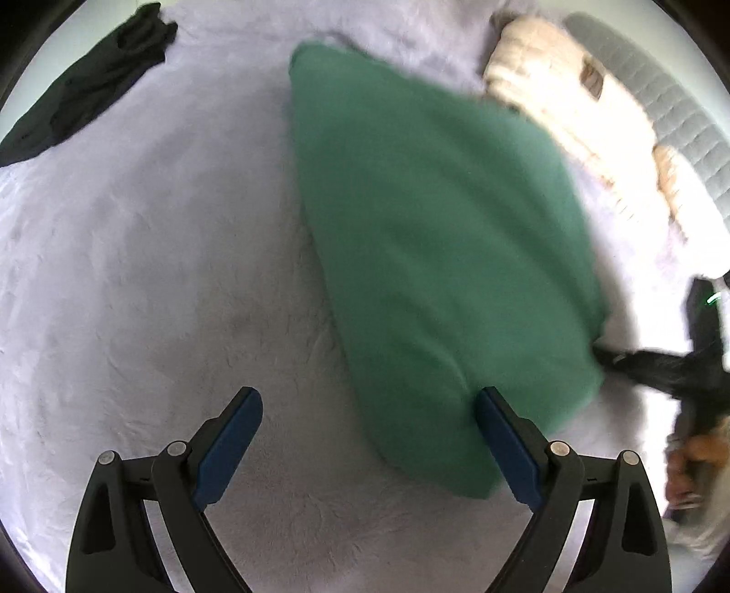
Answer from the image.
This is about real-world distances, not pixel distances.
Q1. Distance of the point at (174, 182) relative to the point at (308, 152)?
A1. 108 mm

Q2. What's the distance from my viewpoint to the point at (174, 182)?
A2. 163 mm

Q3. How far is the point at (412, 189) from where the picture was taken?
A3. 145 mm

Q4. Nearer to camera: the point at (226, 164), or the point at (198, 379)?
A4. the point at (198, 379)

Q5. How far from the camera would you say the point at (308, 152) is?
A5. 165 mm

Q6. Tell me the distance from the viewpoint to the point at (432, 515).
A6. 124 mm

